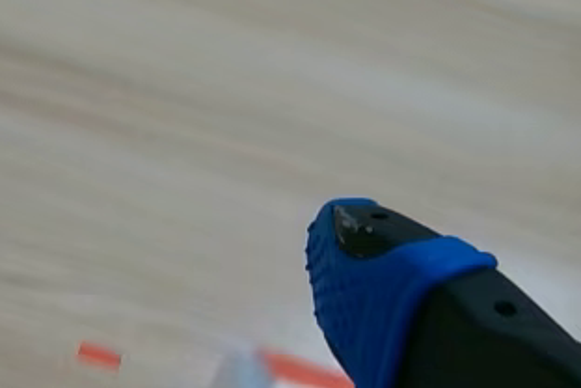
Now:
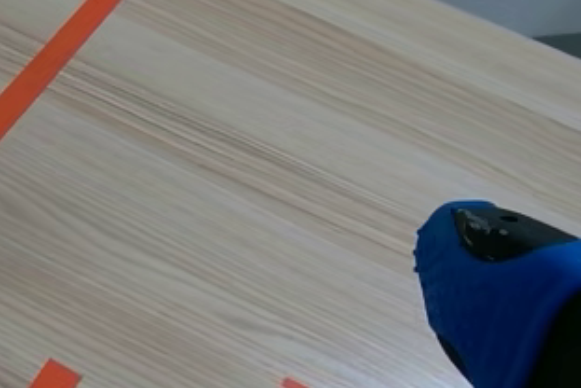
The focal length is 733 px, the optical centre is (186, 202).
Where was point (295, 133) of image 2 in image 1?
[83, 28]
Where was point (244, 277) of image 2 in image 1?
[18, 218]
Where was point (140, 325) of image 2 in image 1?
out of view
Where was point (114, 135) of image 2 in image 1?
out of view
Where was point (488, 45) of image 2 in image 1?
out of view
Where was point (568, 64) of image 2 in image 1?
out of view
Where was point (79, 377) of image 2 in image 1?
out of view
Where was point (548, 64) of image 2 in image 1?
out of view
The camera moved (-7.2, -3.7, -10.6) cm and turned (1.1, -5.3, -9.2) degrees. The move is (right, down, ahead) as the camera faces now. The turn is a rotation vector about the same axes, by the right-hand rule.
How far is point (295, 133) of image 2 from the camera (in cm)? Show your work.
Same point in image 1: (83, 28)
Lens distortion: small
With the camera's turn undone = (83, 28) rotated by (-1.1, 5.3, 9.2) degrees = (179, 35)
Parallax in x = 179 − 295 = -116 px
Pixels from centre = 179 − 186 = -7 px
Depth = (focal length × move right − pixels from centre × move ahead) ÷ parallax = (733 × (-7.2) − (-7) × (-10.6)) ÷ (-116) = (-5277.6 − 74.2) ÷ (-116) = -5351.8 ÷ (-116) = 46.1 cm
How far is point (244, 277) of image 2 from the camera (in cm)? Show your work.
Same point in image 1: (18, 218)
Lens distortion: small
With the camera's turn undone = (18, 218) rotated by (-1.1, 5.3, 9.2) degrees = (86, 210)
Parallax in x = 86 − 244 = -158 px
Pixels from centre = 86 − 186 = -100 px
Depth = (focal length × move right − pixels from centre × move ahead) ÷ parallax = (733 × (-7.2) − (-100) × (-10.6)) ÷ (-158) = (-5277.6 − 1060) ÷ (-158) = -6337.6 ÷ (-158) = 40.1 cm
